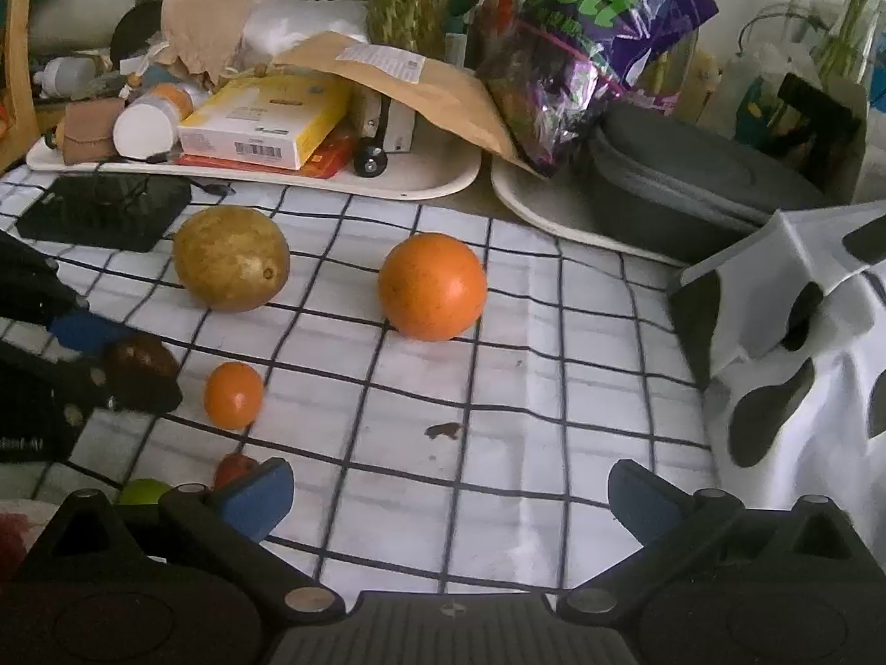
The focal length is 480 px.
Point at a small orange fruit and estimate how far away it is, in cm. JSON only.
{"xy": [431, 283], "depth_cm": 21.1}
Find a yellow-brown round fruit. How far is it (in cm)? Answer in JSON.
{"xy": [232, 257], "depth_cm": 20.3}
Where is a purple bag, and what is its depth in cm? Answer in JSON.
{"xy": [585, 36], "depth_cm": 27.4}
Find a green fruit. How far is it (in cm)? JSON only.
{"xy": [142, 492], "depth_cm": 14.6}
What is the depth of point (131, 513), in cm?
7.2
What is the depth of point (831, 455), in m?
0.174
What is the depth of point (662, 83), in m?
0.366
